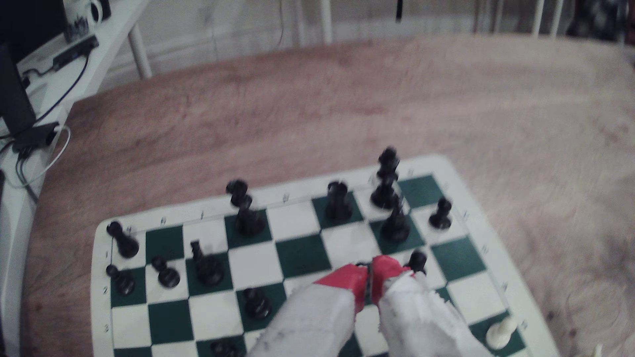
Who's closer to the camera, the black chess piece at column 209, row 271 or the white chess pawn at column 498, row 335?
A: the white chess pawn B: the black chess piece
A
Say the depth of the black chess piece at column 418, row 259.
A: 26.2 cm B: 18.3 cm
A
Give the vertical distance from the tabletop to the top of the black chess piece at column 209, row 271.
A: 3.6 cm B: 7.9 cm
A
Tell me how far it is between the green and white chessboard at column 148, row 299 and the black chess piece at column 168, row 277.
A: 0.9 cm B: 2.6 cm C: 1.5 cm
B
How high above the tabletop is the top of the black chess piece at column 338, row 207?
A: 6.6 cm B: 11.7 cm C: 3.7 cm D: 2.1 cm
C
